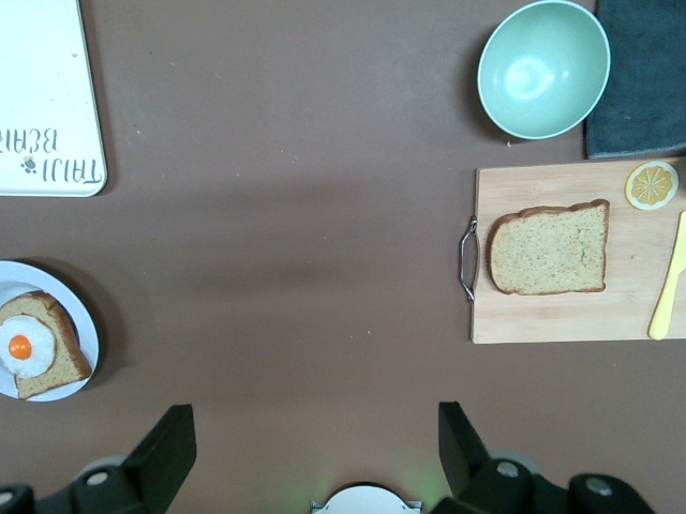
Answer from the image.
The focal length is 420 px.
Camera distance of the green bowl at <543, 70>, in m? It's about 0.463 m away.
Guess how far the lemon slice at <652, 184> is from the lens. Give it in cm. Depth: 48.9 cm.
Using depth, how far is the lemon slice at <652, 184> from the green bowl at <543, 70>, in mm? My estimate is 190 mm.
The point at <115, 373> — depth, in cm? Around 62.9 cm.
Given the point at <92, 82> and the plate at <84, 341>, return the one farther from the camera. The more distant is the plate at <84, 341>.
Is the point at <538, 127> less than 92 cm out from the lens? Yes.
